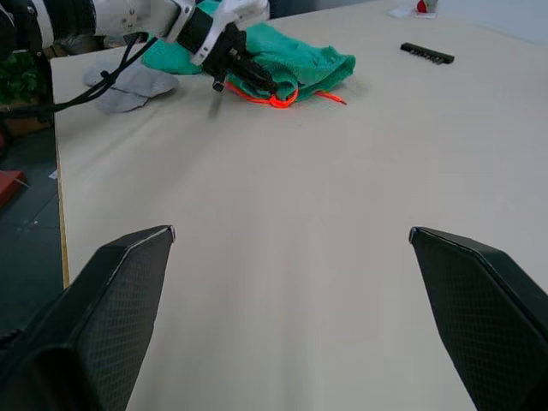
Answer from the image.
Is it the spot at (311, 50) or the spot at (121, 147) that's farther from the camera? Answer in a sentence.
Ranking the spot at (311, 50) and the spot at (121, 147) by depth, the farther comes out as the spot at (311, 50).
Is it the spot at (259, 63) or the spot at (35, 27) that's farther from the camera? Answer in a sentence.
Ranking the spot at (259, 63) and the spot at (35, 27) by depth, the farther comes out as the spot at (259, 63).
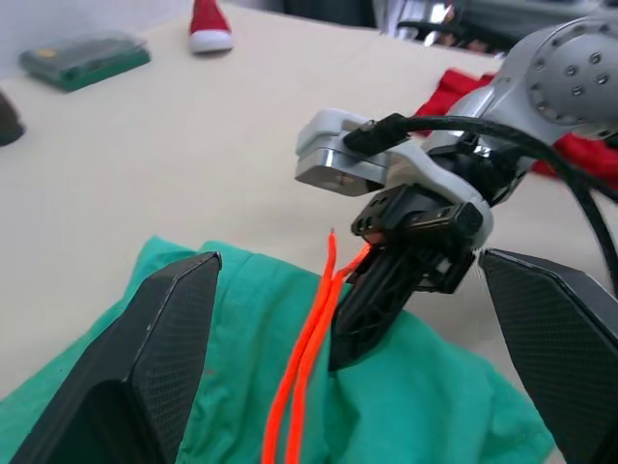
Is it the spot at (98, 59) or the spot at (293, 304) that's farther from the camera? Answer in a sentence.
Ranking the spot at (98, 59) and the spot at (293, 304) by depth, the farther comes out as the spot at (98, 59).
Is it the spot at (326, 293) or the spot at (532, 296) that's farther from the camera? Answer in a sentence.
Ranking the spot at (326, 293) and the spot at (532, 296) by depth, the farther comes out as the spot at (326, 293).
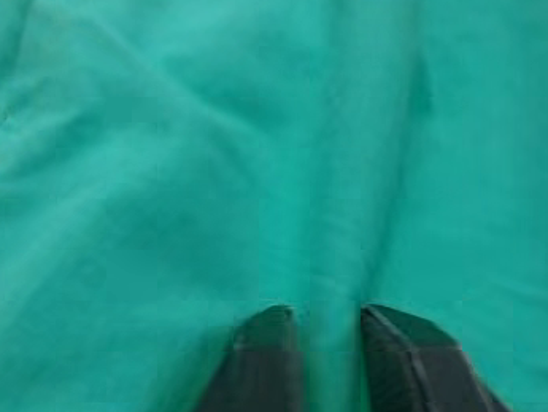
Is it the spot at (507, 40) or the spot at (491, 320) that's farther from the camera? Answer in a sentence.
Ranking the spot at (507, 40) and the spot at (491, 320) by depth, the farther comes out as the spot at (507, 40).
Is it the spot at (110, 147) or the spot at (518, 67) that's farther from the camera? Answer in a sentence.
Ranking the spot at (110, 147) and the spot at (518, 67) by depth, the farther comes out as the spot at (518, 67).
